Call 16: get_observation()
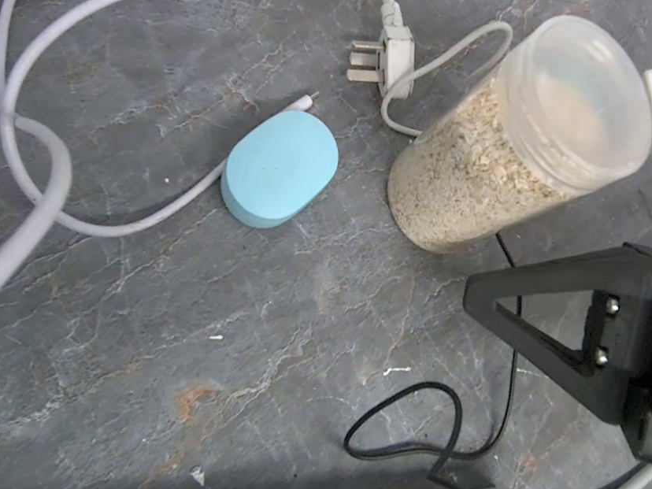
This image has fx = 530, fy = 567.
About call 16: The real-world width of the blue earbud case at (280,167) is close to 41 mm.
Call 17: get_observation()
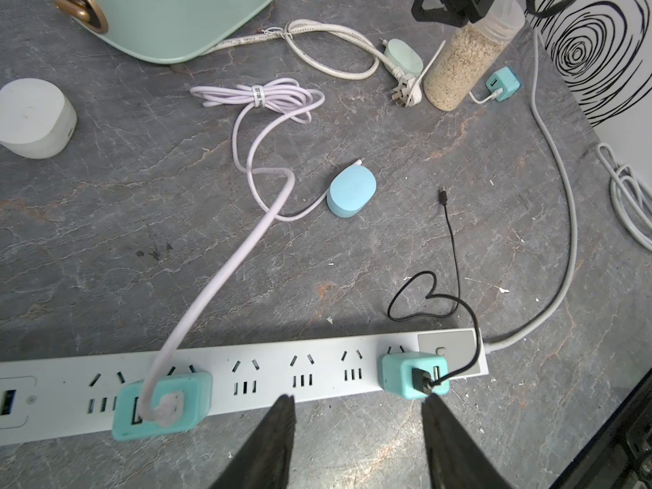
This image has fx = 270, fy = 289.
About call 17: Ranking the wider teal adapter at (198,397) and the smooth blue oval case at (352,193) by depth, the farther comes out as the smooth blue oval case.
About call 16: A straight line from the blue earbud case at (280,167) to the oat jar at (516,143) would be 107 mm long.
